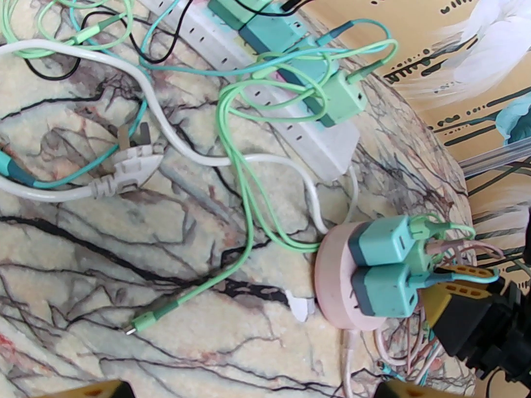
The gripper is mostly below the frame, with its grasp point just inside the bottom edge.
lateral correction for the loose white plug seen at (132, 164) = left
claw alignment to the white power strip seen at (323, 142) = right: 7.6 cm / up: 3.3 cm
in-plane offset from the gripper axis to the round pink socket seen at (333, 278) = right: 7.4 cm / down: 6.3 cm
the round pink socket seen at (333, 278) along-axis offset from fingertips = 15.2 cm
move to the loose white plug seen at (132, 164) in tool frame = left: 6.1 cm / up: 4.2 cm / forward: 11.8 cm
